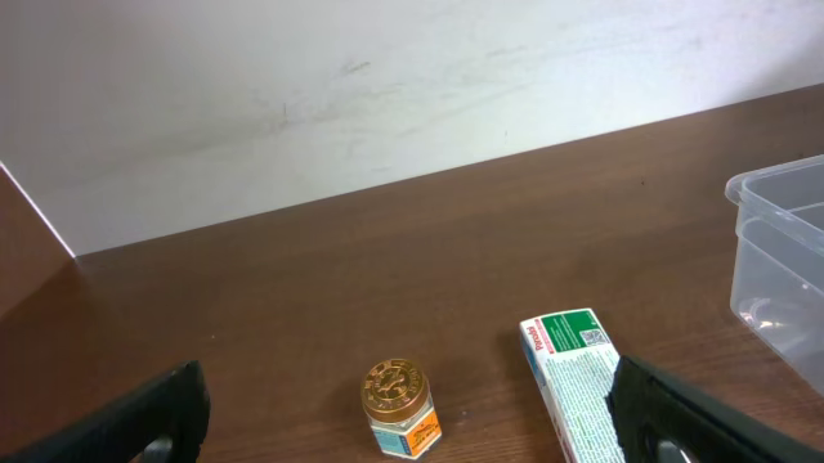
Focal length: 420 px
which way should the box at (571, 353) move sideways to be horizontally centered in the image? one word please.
Left.

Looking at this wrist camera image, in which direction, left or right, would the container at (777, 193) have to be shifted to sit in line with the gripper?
Left.

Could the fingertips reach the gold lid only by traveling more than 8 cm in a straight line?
Yes.

